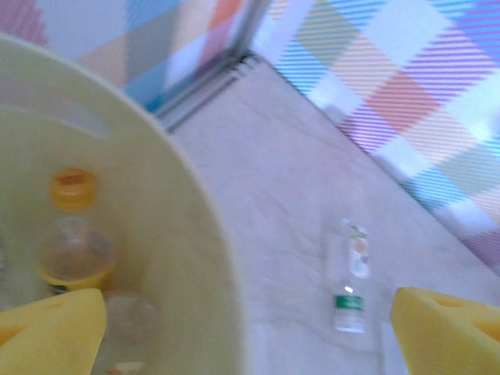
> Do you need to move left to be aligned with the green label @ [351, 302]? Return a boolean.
false
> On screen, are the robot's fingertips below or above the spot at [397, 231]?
below
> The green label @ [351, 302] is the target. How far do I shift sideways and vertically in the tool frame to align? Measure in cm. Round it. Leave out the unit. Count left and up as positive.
[-15, -26]
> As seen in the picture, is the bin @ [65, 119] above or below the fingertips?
above
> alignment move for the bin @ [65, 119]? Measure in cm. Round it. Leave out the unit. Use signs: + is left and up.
[10, 3]
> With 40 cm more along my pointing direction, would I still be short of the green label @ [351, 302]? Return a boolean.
false
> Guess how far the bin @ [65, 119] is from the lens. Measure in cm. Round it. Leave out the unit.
16
